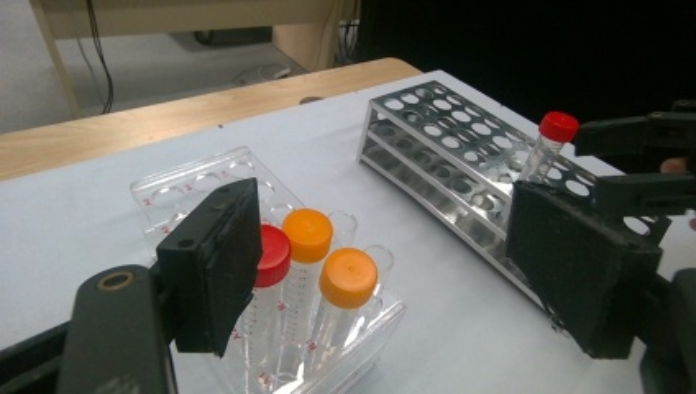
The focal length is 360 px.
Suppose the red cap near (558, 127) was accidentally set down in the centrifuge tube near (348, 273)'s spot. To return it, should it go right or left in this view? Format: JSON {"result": "right"}
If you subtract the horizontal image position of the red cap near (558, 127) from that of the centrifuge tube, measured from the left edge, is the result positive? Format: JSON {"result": "no"}
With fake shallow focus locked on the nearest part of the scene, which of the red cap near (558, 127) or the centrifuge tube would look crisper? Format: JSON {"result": "the centrifuge tube"}
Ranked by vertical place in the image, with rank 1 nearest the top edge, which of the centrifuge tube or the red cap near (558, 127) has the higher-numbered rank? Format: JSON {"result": "the centrifuge tube"}
